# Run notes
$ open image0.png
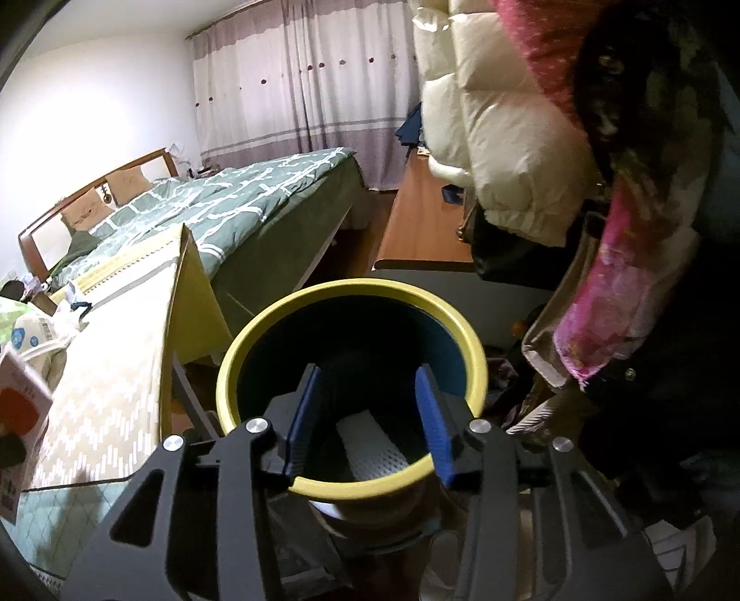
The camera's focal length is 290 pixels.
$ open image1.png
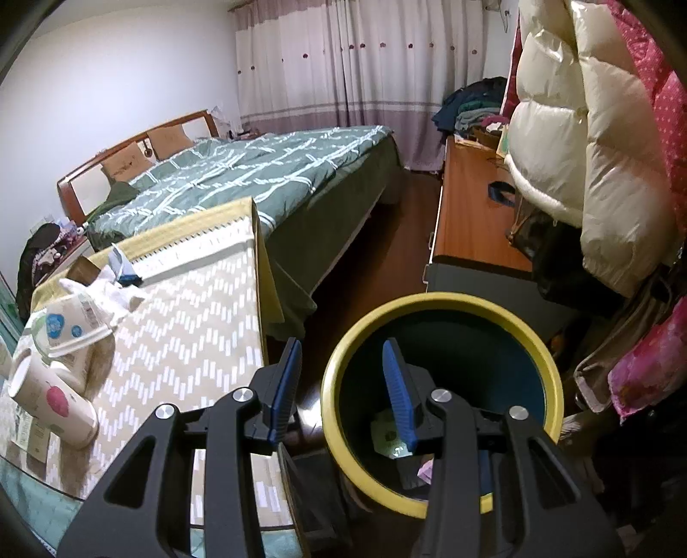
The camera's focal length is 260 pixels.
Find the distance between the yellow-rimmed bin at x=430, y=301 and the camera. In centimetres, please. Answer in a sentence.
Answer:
In camera coordinates, the yellow-rimmed bin at x=430, y=301 has a depth of 28.2 cm.
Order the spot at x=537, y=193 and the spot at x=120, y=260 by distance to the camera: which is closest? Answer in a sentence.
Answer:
Of the spot at x=537, y=193 and the spot at x=120, y=260, the one in front from the camera's view is the spot at x=537, y=193.
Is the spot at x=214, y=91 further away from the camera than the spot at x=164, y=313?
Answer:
Yes.
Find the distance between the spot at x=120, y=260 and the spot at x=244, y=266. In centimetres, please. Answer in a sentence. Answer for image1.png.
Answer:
The actual distance between the spot at x=120, y=260 and the spot at x=244, y=266 is close to 22.6 cm.
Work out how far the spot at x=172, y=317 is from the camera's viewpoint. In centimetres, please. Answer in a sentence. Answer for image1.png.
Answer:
The distance from the camera to the spot at x=172, y=317 is 23.3 cm.
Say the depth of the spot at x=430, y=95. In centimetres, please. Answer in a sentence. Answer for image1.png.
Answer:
The picture puts the spot at x=430, y=95 at a depth of 205.9 cm.
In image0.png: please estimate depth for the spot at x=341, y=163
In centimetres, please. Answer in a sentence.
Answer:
The picture puts the spot at x=341, y=163 at a depth of 171.2 cm.
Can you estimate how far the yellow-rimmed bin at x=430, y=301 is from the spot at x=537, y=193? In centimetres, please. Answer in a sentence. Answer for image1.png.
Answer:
The direct distance between the spot at x=537, y=193 and the yellow-rimmed bin at x=430, y=301 works out to 19.9 cm.
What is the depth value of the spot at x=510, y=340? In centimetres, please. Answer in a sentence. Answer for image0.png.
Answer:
The distance from the camera to the spot at x=510, y=340 comes out to 64.4 cm.
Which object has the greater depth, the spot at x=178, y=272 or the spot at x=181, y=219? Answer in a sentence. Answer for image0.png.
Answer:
Of the spot at x=178, y=272 and the spot at x=181, y=219, the camera is farther from the spot at x=181, y=219.
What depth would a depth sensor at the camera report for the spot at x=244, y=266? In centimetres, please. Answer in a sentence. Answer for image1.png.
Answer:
The range from the camera to the spot at x=244, y=266 is 27.6 cm.
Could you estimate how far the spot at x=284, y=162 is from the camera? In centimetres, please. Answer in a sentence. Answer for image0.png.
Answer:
The spot at x=284, y=162 lies at roughly 182.3 cm from the camera.
